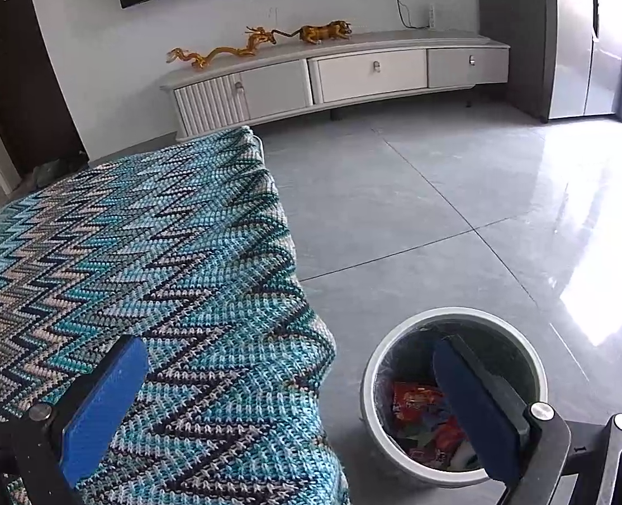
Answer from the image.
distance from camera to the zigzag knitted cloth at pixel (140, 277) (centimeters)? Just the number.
28.3
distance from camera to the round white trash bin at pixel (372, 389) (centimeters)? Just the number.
40.0
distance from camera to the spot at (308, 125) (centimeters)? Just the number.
162.5
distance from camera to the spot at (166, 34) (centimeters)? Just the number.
129.0
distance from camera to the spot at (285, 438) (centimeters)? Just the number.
17.0
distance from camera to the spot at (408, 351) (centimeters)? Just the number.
47.5
